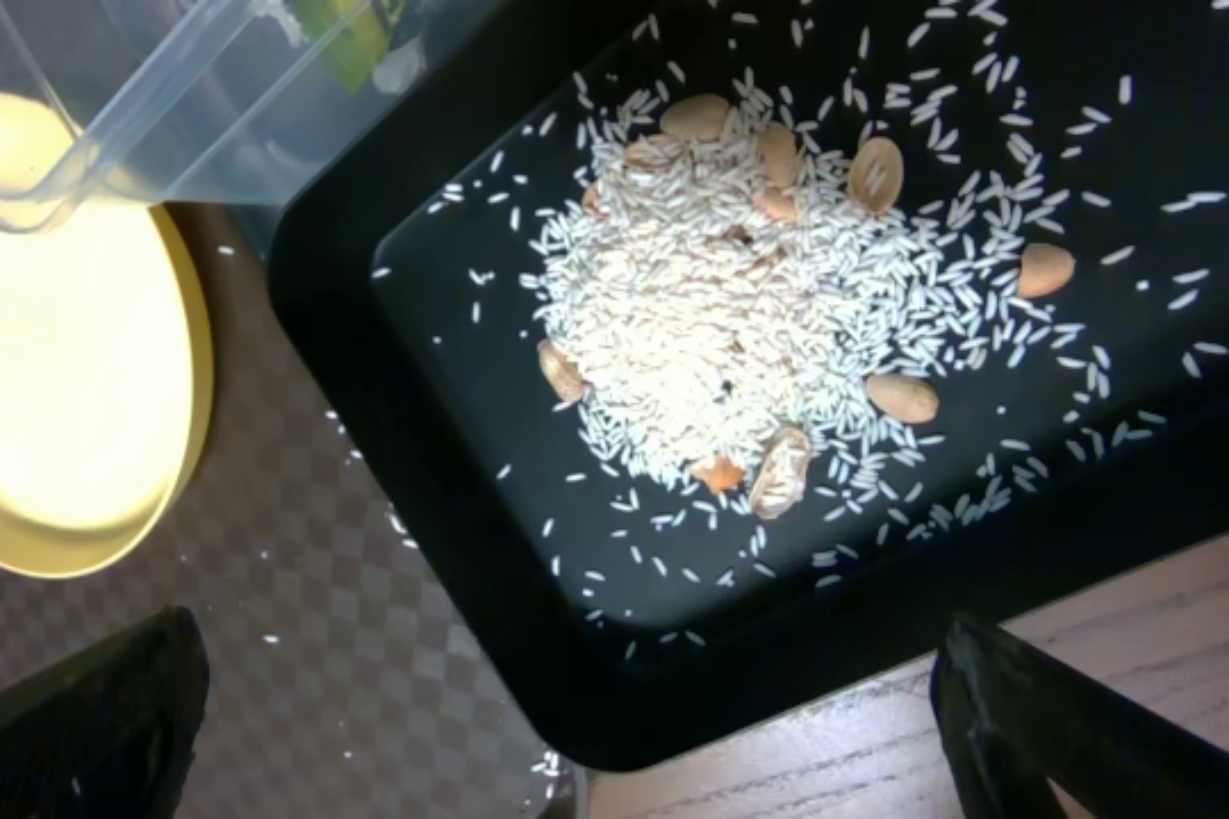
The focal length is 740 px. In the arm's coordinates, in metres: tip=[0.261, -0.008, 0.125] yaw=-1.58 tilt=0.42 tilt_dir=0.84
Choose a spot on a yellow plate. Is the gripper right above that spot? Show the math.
Yellow plate: at (28, 337)
Going straight down, the gripper lands at: (706, 459)
Offset right in the picture ≈ -0.278 m
Offset up in the picture ≈ 0.028 m
Picture right, in the arm's axes = (cos(yaw), sin(yaw)) = (cos(-1.58), sin(-1.58)) = (-0.009, -1.000)
Picture up, in the arm's axes = (-sin(yaw), cos(yaw)) = (1.000, -0.009)
Move = offset right × picture right + offset up × picture up = -0.278 × (-0.009, -1.000) + 0.028 × (1.000, -0.009) = (0.031, 0.278) m
Target = tip + move = (0.261, -0.008) + (0.031, 0.278) = (0.292, 0.270) m
Length of the move = √(0.031² + 0.278²) = 0.280 m
Lined up (within 0.02 m)? 0.280 ≥ 0.02, so no
